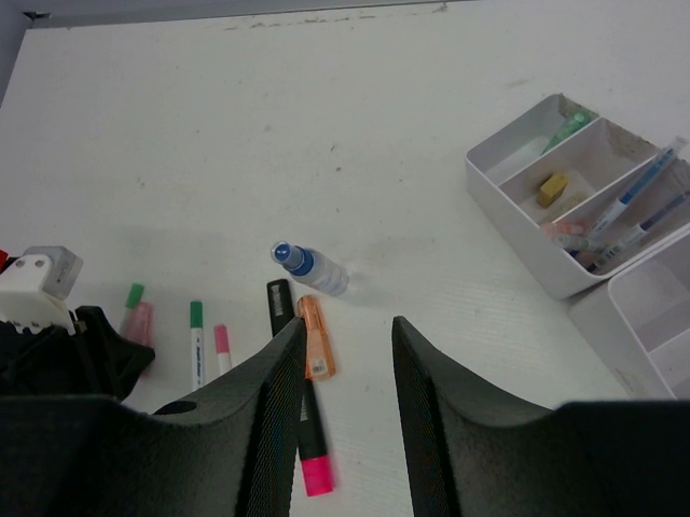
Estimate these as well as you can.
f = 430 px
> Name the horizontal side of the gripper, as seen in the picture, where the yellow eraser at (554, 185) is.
right
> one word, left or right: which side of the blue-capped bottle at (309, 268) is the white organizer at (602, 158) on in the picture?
right
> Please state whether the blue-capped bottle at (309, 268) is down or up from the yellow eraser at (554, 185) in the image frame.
down
